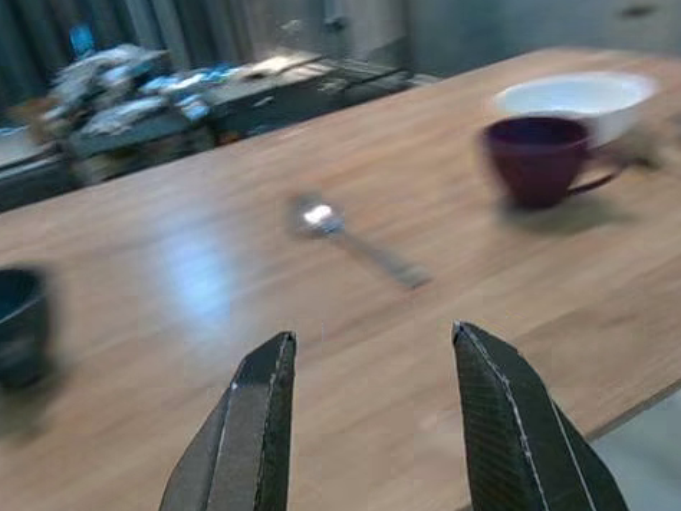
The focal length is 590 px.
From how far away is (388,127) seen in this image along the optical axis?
0.82 m

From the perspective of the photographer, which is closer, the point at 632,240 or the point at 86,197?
the point at 632,240

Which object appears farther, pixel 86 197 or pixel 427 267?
pixel 86 197

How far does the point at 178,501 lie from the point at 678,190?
0.55 metres

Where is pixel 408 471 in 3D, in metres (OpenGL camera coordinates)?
(0.035, -0.113, -0.302)

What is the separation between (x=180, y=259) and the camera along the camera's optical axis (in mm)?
560

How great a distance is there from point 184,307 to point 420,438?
243 millimetres

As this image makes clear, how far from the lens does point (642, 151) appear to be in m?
0.58

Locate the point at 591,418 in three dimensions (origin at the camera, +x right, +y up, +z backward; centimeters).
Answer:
(13.4, -8.7, -31.2)

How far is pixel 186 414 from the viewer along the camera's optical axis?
1.209 feet

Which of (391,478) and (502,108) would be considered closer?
(391,478)

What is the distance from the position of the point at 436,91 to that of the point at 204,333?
24.86 inches

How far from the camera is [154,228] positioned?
2.101ft

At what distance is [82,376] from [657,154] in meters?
0.55

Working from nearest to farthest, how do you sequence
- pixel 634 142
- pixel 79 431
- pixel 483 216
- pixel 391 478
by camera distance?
pixel 391 478 → pixel 79 431 → pixel 483 216 → pixel 634 142

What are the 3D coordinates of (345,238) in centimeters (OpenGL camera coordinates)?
(0.4, 1.5, -53.7)

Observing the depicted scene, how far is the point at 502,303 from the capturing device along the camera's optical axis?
413 mm

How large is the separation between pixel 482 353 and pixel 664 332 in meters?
0.32

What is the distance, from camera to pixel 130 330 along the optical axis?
0.47 metres

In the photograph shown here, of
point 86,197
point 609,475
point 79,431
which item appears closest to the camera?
point 609,475

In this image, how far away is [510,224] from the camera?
0.51 m

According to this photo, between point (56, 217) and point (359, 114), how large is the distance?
1.491 feet

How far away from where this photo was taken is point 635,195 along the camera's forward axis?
0.51 metres
